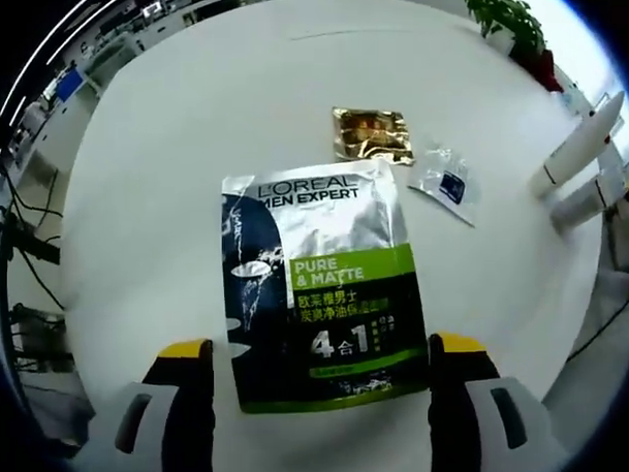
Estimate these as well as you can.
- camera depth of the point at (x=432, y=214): 0.14 meters.
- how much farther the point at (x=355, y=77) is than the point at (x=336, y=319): 0.08 meters.
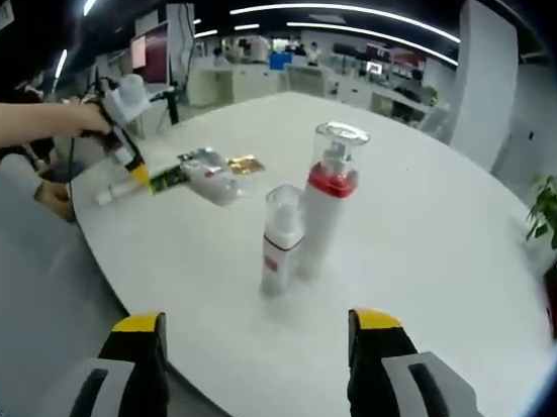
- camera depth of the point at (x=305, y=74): 1.76 meters.
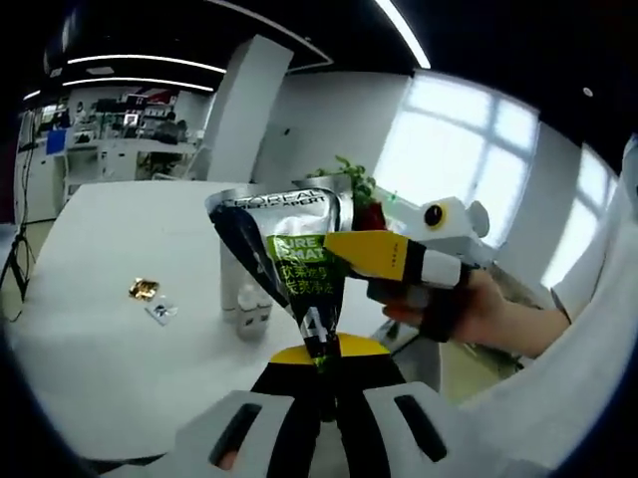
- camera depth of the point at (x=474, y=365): 1.31 meters.
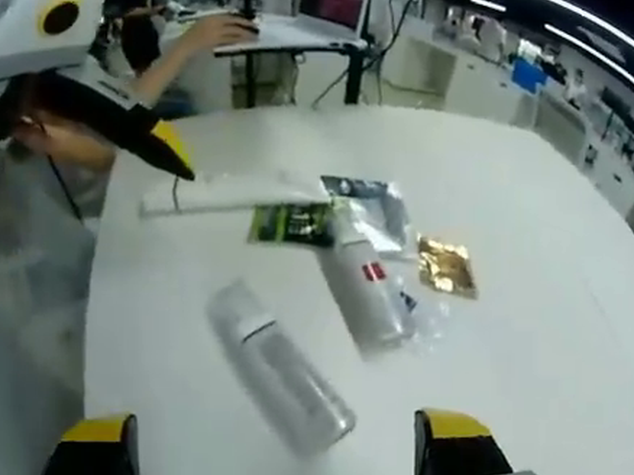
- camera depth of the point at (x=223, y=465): 0.14 meters.
